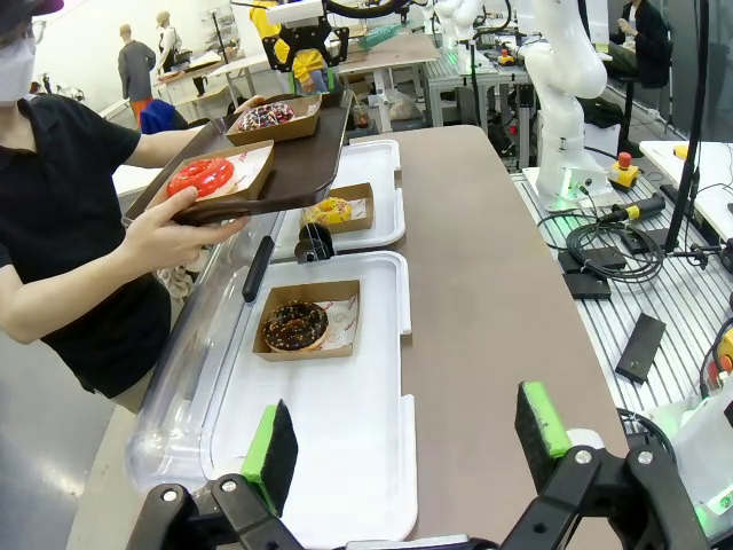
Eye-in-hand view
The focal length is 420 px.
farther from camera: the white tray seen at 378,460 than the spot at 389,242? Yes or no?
no
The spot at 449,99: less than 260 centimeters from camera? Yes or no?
no
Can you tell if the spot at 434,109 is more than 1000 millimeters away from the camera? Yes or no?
yes
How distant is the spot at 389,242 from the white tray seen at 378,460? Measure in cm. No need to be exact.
38 centimeters
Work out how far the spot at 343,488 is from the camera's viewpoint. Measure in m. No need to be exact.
0.41 meters
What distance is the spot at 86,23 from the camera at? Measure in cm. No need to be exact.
311 centimeters
